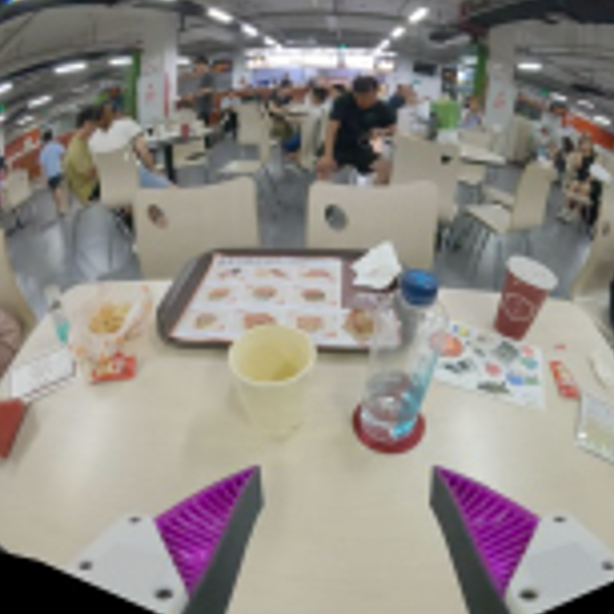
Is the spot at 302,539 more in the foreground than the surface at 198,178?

yep

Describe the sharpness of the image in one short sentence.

The image is blurry and low in detail.

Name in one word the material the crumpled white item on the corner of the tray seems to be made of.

Paper

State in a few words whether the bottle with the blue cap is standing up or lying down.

Standing upright

